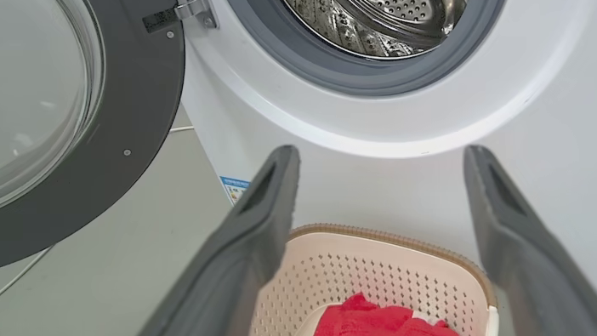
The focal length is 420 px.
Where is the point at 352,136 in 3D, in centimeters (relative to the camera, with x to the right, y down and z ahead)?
(7.2, -4.3, 56.0)

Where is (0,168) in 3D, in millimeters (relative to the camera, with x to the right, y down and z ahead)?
(-311, -1, 495)

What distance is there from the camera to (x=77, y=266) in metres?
0.924

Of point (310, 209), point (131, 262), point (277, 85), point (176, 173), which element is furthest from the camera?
point (176, 173)

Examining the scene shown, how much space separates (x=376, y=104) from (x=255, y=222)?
1.452ft

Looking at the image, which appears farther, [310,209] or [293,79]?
[310,209]

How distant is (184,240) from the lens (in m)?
0.886

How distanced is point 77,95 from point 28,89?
0.044 metres

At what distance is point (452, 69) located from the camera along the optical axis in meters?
0.434

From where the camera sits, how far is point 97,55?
1.595 feet

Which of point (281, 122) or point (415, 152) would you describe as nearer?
point (415, 152)

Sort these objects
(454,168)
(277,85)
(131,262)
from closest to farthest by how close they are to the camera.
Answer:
1. (454,168)
2. (277,85)
3. (131,262)

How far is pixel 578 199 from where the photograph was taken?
432 millimetres

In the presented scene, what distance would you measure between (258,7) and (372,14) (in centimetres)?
37.1

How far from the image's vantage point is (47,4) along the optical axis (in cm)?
44.5

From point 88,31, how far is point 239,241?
465 mm

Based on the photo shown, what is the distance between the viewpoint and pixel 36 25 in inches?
17.74

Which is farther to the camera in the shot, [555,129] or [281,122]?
[281,122]

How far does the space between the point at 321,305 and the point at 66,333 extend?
44.4 cm

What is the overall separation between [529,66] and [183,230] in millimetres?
741

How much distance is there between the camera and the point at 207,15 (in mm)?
554

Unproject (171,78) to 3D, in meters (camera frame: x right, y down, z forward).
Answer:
(-0.157, -0.113, 0.550)

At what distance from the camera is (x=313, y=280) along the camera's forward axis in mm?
630
